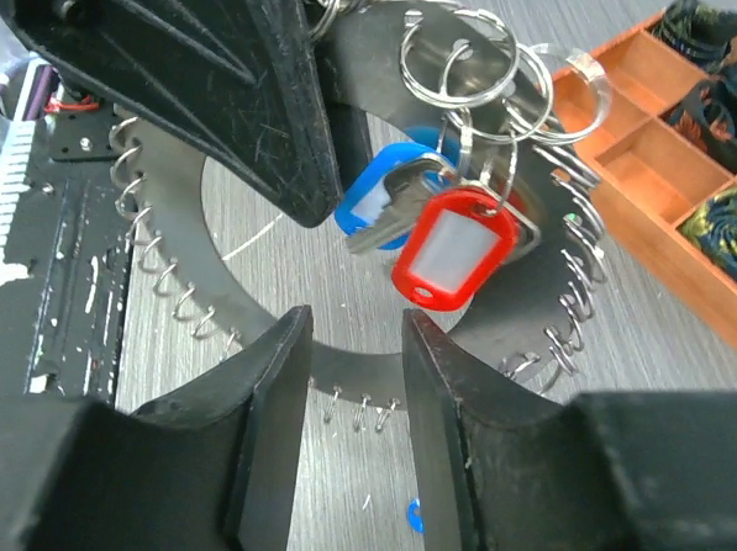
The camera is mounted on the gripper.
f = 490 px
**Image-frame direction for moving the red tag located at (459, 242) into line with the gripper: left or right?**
left

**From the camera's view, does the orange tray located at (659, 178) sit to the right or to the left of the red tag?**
right

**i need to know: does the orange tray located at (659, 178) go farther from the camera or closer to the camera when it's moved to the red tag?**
closer

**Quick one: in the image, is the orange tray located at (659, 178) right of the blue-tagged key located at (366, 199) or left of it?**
right

